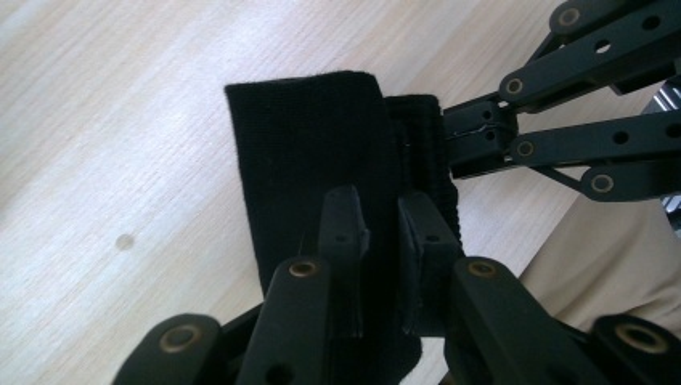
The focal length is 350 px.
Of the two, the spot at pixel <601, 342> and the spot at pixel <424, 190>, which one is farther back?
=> The spot at pixel <424, 190>.
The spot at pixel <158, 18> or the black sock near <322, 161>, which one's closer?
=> The black sock near <322, 161>.
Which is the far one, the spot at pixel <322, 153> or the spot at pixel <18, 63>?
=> The spot at pixel <18, 63>.
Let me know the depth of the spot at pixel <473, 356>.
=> ~64 millimeters.
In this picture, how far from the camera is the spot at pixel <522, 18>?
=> ~173 millimeters.
